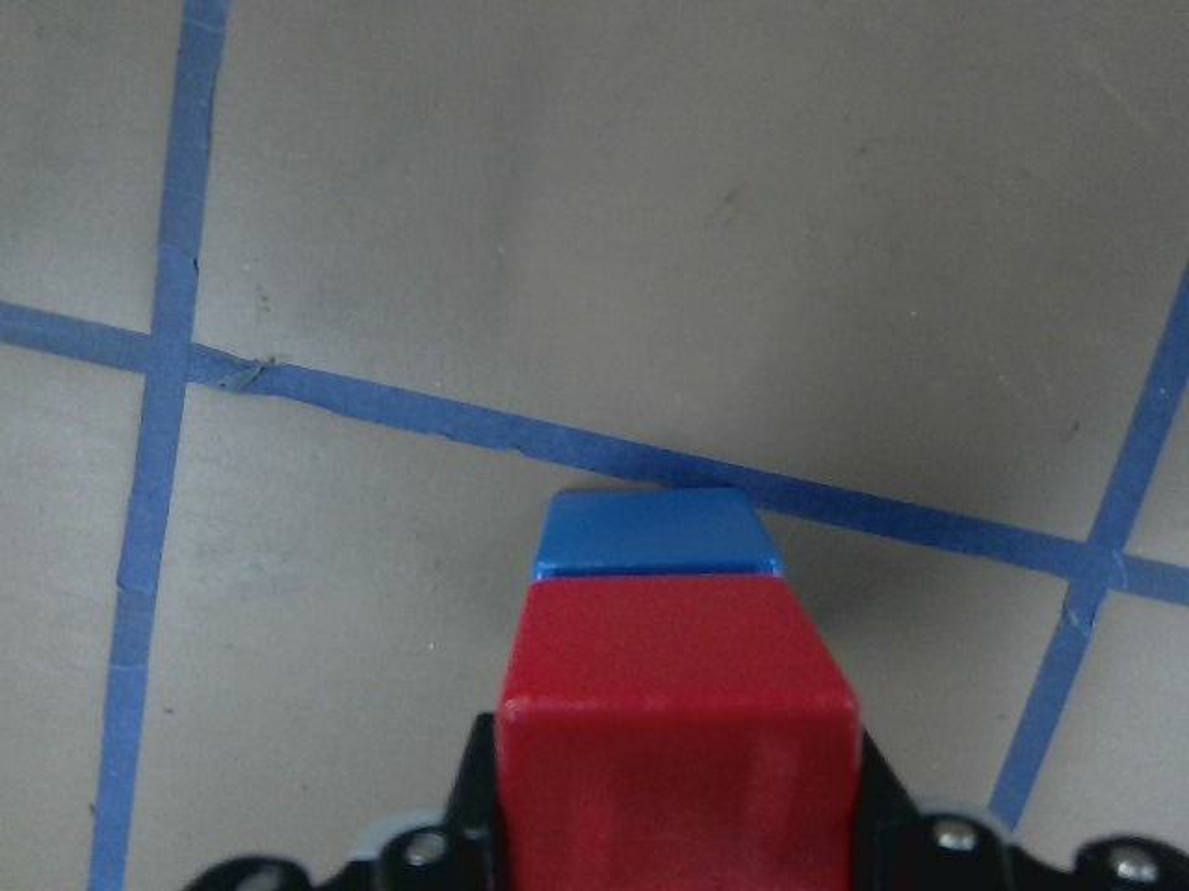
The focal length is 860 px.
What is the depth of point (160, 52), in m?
0.19
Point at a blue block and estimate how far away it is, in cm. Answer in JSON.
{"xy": [654, 535], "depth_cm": 18.0}
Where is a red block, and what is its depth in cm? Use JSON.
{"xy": [677, 713], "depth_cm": 12.4}
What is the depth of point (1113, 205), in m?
0.20
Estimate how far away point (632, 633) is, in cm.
14.4
